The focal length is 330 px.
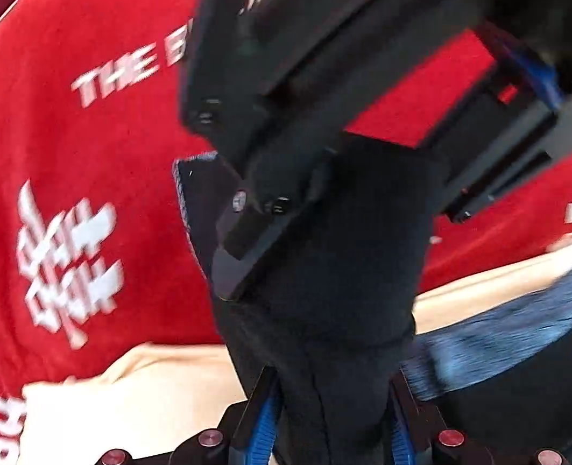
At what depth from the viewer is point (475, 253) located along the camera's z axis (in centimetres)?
30.3

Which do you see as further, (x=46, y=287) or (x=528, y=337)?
(x=46, y=287)

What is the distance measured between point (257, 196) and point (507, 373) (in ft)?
0.739

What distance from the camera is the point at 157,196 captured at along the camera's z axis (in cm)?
31.2

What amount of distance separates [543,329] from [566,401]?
64 millimetres

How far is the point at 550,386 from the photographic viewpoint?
15.9cm

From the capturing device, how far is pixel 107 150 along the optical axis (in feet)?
0.991

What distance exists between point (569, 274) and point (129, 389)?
530mm

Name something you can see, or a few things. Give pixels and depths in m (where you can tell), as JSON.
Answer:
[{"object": "peach towel", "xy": [126, 406], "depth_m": 0.349}, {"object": "black pants", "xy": [347, 298]}]

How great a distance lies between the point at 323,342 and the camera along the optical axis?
0.088m

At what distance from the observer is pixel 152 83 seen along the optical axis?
284 mm

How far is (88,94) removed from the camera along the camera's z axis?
285 mm

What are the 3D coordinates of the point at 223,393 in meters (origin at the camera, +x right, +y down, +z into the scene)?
(-0.076, 0.177, 0.337)

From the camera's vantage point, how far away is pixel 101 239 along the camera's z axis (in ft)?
1.061

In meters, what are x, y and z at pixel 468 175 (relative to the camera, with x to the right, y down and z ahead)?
(0.052, -0.018, 0.086)

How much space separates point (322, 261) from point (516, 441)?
0.647 feet

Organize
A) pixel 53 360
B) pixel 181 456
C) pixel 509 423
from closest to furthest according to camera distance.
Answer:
1. pixel 181 456
2. pixel 509 423
3. pixel 53 360

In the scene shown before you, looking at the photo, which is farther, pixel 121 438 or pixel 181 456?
pixel 121 438
